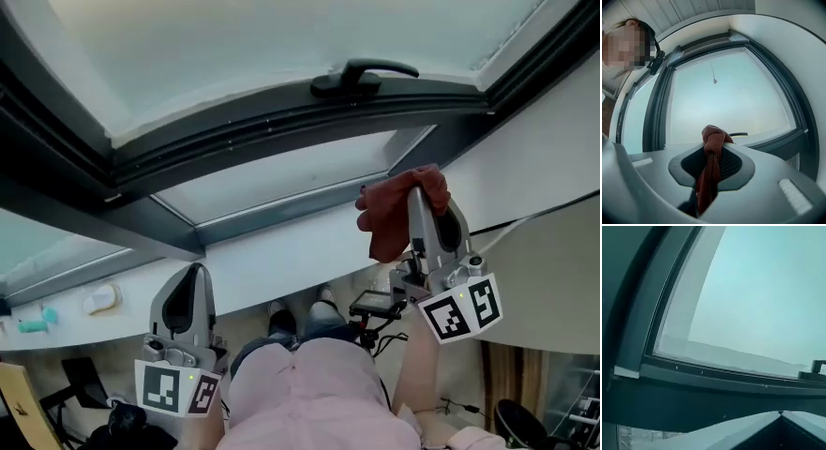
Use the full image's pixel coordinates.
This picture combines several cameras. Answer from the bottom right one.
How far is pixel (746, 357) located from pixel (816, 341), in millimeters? 243 mm
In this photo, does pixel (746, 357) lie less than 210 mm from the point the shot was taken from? no
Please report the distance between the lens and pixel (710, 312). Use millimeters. 317 mm
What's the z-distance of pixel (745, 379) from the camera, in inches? 10.2 in
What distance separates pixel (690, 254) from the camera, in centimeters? 30.4 cm
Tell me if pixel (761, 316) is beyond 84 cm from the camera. no
